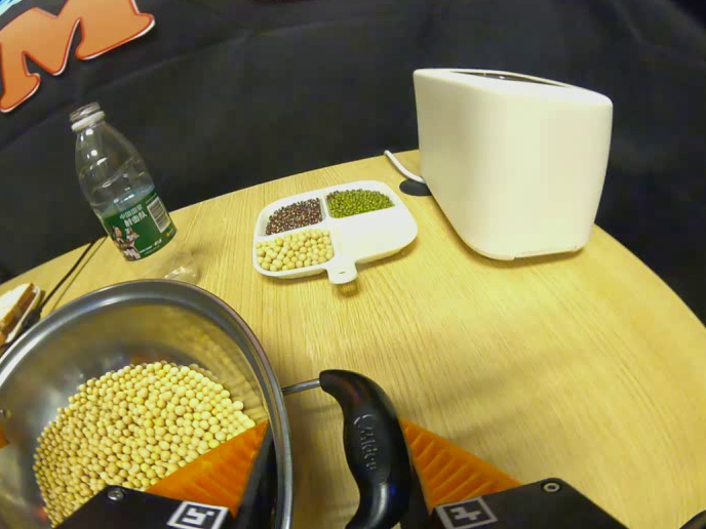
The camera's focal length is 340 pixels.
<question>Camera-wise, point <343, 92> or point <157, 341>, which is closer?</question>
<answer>point <157, 341></answer>
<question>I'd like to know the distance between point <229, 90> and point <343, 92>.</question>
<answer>0.185m</answer>
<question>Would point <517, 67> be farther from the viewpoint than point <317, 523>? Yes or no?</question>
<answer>yes</answer>
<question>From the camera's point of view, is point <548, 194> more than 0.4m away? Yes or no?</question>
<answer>no</answer>
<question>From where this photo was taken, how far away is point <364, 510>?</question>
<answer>0.076m</answer>
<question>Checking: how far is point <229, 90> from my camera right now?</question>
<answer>0.431m</answer>
